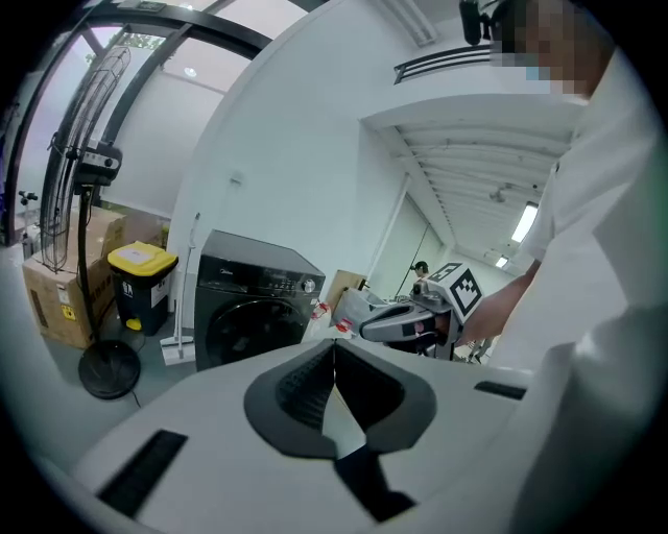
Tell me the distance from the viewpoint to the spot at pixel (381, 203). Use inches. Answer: Around 78.8 inches.
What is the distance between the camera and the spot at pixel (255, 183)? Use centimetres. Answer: Around 108.5 centimetres.
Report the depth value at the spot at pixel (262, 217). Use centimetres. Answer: Around 121.5 centimetres.
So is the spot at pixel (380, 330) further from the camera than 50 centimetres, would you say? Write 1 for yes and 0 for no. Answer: 0
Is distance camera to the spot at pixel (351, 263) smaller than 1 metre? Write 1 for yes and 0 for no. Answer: 0
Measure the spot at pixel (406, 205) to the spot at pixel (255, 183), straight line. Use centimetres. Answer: Around 245.9 centimetres.
